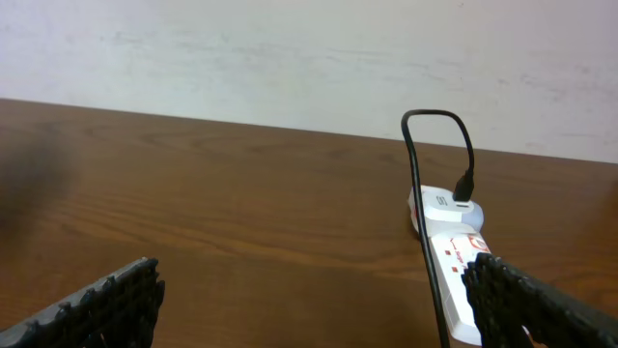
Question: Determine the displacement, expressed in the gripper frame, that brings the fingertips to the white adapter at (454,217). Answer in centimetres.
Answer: right: 15.0; down: 10.4; forward: 20.1

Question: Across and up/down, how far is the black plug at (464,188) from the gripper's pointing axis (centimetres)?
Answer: right: 16.7; down: 8.1

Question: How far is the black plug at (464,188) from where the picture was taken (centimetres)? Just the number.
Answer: 33.0

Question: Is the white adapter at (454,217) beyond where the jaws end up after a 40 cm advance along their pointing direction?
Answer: nope

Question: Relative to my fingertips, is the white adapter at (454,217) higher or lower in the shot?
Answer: higher

